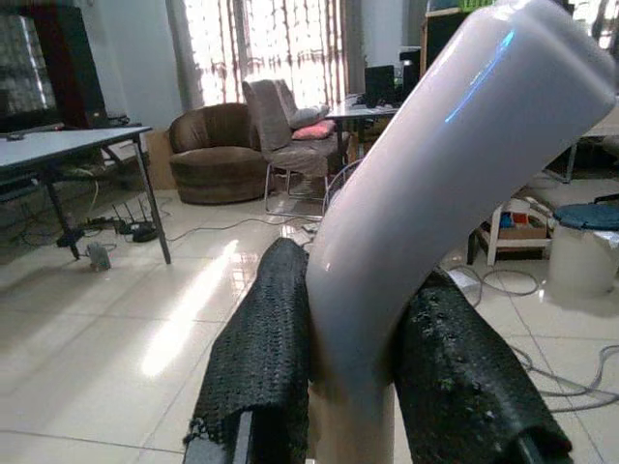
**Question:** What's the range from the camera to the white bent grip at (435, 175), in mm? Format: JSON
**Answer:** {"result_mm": 65}

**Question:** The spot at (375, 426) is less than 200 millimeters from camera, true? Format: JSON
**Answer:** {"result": true}

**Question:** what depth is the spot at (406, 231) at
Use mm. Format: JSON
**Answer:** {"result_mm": 67}

